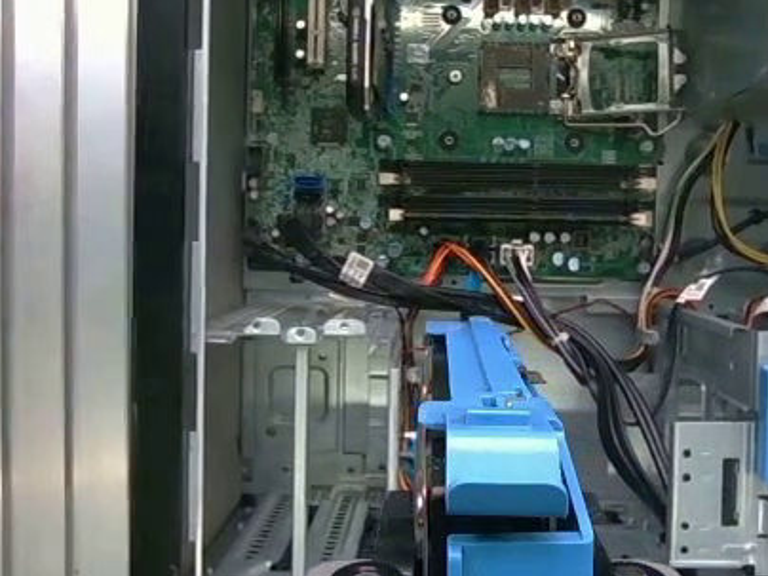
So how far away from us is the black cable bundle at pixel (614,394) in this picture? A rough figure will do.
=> The picture puts the black cable bundle at pixel (614,394) at a depth of 37 cm.
